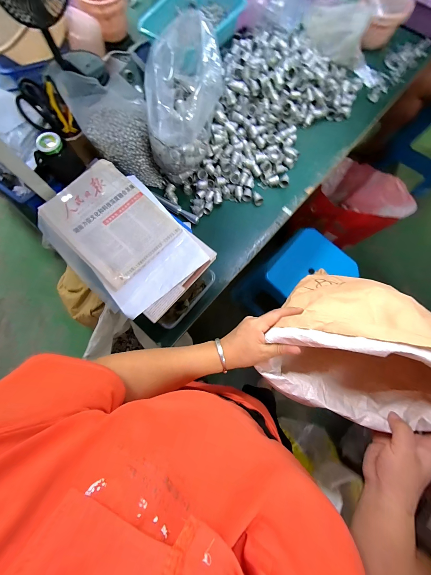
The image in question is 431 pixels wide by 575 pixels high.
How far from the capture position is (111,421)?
176mm

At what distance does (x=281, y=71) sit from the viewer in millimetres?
593

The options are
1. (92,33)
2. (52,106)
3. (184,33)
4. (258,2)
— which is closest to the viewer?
(184,33)

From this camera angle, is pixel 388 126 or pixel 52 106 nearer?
pixel 52 106

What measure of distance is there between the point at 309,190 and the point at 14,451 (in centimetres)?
72.3

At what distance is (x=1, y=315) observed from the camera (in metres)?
1.414

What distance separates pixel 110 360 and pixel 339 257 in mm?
853

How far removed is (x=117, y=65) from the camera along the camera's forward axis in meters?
0.720

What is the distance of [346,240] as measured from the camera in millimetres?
949

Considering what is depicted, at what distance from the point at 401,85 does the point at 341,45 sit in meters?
0.231

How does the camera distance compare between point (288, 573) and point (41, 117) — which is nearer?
point (288, 573)

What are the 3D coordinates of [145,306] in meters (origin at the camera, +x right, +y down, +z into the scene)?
(-0.143, 0.039, 0.469)

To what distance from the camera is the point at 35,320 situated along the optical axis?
4.806 feet

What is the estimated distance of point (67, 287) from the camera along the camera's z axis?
1.056 meters

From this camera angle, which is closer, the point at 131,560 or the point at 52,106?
the point at 131,560

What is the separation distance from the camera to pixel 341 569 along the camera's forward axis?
17.5cm

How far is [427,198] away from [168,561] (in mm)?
2001

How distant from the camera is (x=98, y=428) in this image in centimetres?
16.6

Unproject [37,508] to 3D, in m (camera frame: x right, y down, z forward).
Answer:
(-0.090, 0.112, 0.116)

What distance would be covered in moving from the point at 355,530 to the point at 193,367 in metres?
0.273

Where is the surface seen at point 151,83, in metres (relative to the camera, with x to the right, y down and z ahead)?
(-0.127, -0.401, 0.450)

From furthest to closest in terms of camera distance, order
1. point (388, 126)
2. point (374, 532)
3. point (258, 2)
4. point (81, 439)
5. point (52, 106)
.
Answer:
point (388, 126) > point (258, 2) > point (52, 106) > point (374, 532) > point (81, 439)

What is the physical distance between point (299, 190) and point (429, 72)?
3.382ft
